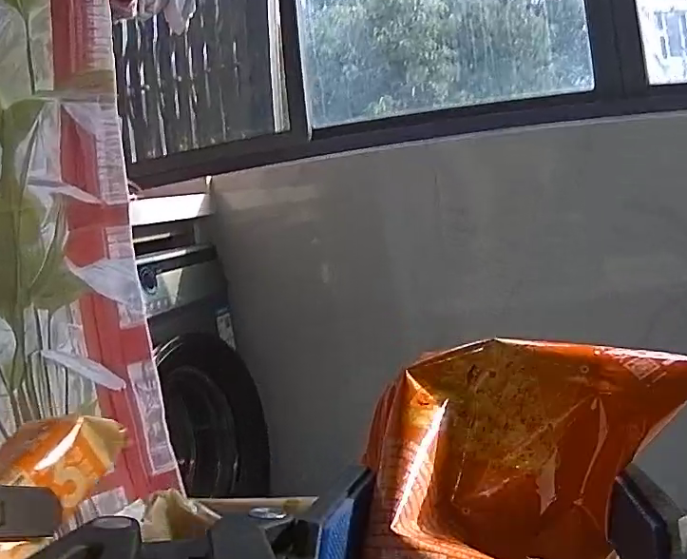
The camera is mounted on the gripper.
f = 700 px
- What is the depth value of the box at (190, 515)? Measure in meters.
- 0.40 meters
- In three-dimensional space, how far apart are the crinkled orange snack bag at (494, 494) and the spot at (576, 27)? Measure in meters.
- 1.50 meters
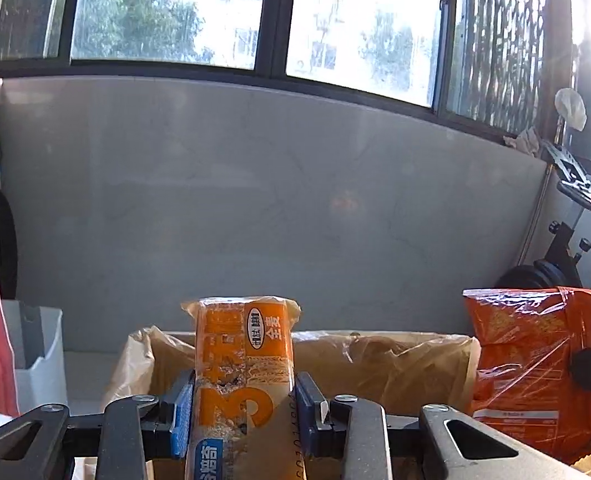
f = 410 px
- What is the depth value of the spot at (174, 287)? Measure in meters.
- 1.39 meters
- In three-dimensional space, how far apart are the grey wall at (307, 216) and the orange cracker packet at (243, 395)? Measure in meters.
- 1.34 meters
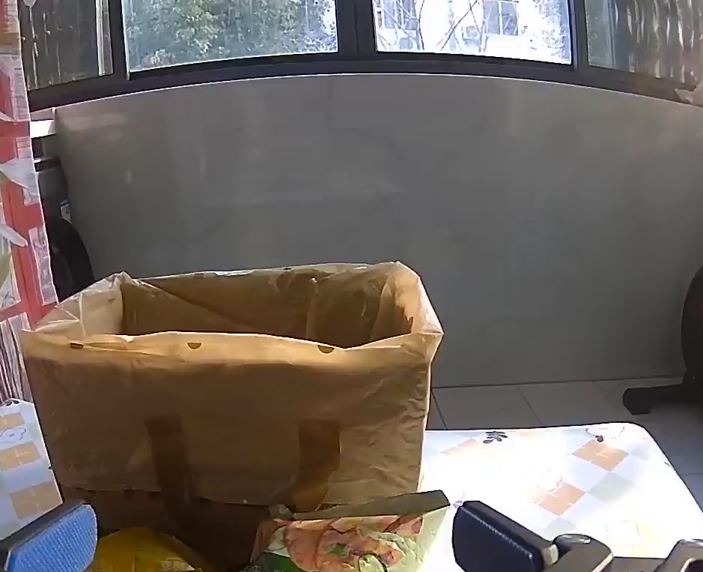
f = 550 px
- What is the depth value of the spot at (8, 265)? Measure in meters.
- 0.81 meters
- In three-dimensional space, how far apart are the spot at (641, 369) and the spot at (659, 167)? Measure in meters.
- 0.71 meters
